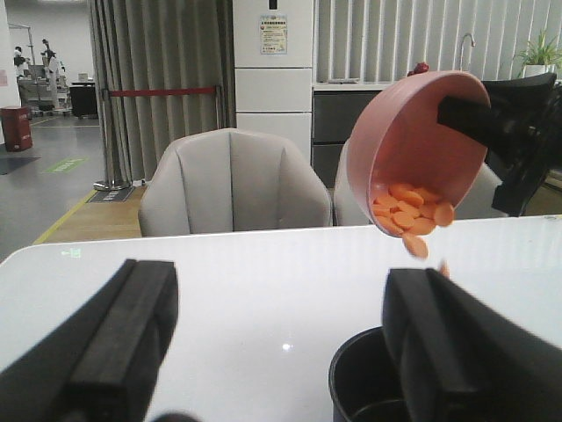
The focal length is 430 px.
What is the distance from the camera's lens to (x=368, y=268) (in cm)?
74.3

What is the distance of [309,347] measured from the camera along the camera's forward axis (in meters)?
0.54

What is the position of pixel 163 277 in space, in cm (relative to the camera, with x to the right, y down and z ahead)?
(-2.8, 2.1, 10.3)

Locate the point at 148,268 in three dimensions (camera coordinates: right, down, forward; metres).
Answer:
(-0.033, 0.019, 0.106)

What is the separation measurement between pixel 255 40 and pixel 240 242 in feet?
8.42

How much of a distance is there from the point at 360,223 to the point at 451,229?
290mm

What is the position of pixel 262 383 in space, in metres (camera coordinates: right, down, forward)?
(-0.022, 0.210, 0.475)

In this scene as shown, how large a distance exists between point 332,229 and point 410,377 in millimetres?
835

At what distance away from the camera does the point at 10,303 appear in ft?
2.09

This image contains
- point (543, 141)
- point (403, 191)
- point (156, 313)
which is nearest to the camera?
point (156, 313)

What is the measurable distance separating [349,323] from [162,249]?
39.9 centimetres

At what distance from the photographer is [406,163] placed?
38.3cm

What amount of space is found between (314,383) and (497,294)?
1.151ft

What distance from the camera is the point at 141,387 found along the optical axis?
83 millimetres

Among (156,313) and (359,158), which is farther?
(359,158)

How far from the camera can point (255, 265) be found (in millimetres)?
755

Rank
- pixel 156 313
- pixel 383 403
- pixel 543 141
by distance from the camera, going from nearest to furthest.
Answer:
pixel 156 313 → pixel 543 141 → pixel 383 403

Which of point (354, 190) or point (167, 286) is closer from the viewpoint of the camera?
point (167, 286)

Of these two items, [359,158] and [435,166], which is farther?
[435,166]

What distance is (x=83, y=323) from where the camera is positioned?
0.275 feet

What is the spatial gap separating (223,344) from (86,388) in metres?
0.50

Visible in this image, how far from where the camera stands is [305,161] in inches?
46.46

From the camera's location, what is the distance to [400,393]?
44.2 centimetres
